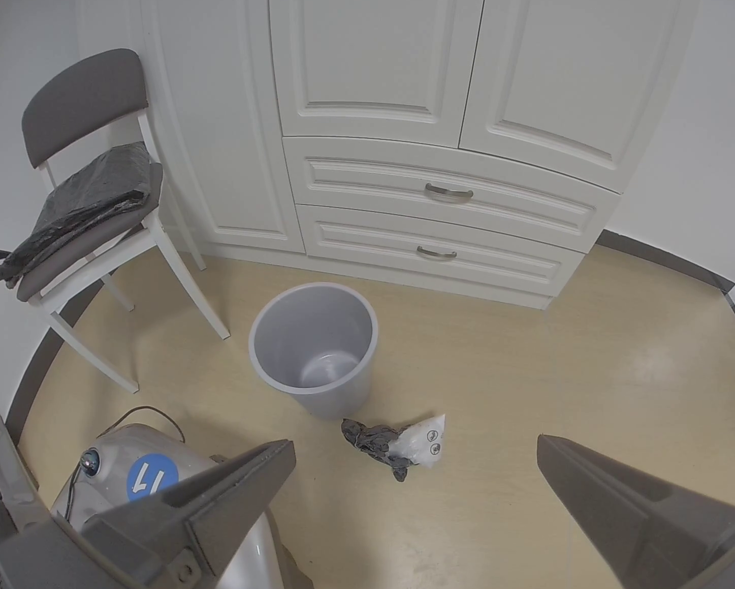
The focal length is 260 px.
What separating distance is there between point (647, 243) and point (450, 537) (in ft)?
5.03

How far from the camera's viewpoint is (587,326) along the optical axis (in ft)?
2.29

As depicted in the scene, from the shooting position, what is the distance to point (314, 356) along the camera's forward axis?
2.163ft

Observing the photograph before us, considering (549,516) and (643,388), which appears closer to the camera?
(549,516)

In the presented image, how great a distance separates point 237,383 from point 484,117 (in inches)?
32.72

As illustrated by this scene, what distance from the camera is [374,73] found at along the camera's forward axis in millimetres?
423

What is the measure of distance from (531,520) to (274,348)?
0.66m

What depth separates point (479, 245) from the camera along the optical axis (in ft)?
2.10

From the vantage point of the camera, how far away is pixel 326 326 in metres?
0.60

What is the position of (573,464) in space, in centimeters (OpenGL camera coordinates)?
(6.1, -5.2, -5.5)

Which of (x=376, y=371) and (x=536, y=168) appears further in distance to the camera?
(x=376, y=371)

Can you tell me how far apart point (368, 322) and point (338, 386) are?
142mm

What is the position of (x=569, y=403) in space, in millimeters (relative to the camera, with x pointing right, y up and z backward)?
(534, -289, -539)

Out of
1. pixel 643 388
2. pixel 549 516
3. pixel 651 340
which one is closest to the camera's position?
pixel 549 516

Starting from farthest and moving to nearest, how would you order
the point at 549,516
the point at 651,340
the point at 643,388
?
the point at 651,340 → the point at 643,388 → the point at 549,516

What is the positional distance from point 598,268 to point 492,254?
0.71m

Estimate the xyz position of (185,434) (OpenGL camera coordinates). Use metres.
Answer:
(-0.470, -0.335, -0.551)

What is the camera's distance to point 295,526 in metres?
0.42

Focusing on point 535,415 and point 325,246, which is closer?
point 535,415

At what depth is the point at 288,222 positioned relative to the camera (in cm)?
76.4

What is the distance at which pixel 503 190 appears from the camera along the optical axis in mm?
514

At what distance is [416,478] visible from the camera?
0.47 meters

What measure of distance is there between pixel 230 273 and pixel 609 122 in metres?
1.16
